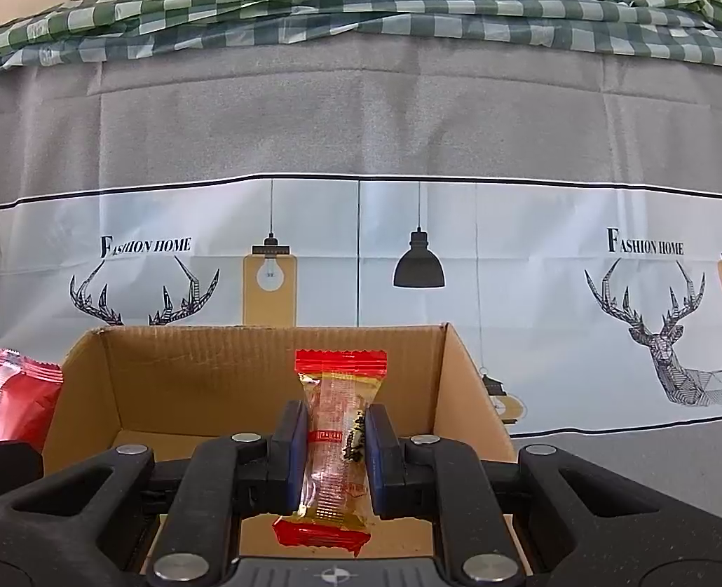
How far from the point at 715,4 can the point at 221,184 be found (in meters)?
0.794

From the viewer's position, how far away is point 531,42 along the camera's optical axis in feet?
1.849

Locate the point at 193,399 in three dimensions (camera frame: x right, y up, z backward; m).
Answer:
(-0.132, -0.084, -0.395)

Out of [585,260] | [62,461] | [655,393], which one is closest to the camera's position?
[62,461]

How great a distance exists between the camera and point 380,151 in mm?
574

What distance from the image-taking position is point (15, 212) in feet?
1.810

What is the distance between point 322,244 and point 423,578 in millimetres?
535

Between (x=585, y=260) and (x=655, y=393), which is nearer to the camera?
(x=655, y=393)

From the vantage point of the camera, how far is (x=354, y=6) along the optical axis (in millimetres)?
543

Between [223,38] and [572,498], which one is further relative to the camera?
[223,38]

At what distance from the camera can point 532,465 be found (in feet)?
0.282

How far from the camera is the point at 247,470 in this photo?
93mm

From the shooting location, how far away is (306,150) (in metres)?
0.571

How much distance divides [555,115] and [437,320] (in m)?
0.288

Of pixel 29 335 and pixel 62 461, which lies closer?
pixel 62 461

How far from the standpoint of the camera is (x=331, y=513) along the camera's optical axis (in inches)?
5.05

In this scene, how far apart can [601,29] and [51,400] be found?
0.693m

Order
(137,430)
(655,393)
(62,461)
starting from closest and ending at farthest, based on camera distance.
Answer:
(62,461)
(137,430)
(655,393)

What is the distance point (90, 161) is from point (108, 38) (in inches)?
6.00

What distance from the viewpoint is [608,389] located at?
51.8 cm

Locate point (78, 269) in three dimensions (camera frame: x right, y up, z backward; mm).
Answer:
(-338, 29, -563)

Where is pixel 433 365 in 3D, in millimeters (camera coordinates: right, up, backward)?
(55, -54, -393)

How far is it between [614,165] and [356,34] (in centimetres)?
34.9
